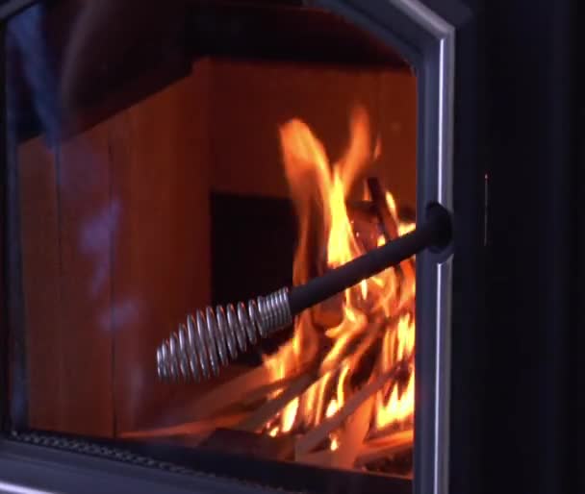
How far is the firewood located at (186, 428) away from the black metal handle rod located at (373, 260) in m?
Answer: 0.36
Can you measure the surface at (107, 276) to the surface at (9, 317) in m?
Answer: 0.11
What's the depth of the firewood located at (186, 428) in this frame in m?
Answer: 1.54
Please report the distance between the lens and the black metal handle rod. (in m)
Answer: 1.23
